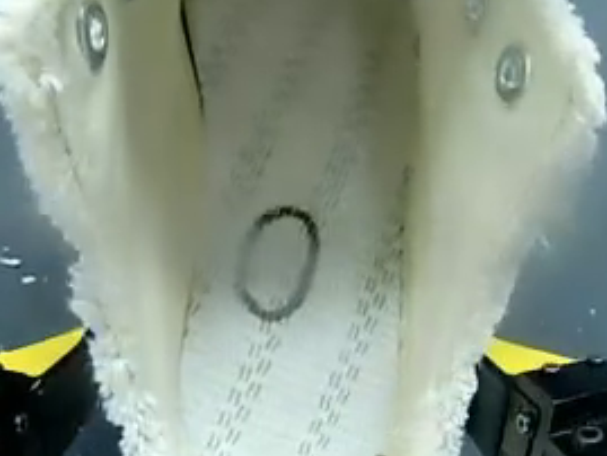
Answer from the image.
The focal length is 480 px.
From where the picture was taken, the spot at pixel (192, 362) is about 0.126 meters away.
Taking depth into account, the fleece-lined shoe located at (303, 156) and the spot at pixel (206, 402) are 0.077 meters apart.
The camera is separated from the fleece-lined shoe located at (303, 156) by 0.141 meters.
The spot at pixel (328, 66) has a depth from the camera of 0.148 meters.
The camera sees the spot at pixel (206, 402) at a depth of 0.125 meters.
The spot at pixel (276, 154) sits 0.140 meters from the camera.
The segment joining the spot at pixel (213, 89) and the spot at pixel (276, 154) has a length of 0.029 meters.
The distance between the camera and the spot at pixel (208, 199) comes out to 0.135 meters.
